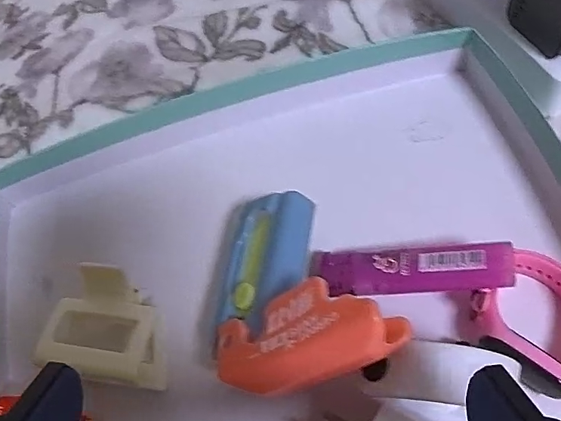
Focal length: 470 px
Would a hand coming straight in from the left edge of the frame pass the orange clip at (308, 348)'s horizontal position before reaching the pink watch's?
Answer:
yes
In a left-to-right mirrored copy of this picture, which half holds the pink watch: right or left?
Answer:
left
If the robot was trying to centre the white power strip, did its aim overshoot to the left?
Answer:
yes
For a person standing opposite the camera and facing it, which side of the cream clip at (104, 340) is the white power strip on from their point of view, right or left?
Answer:
left
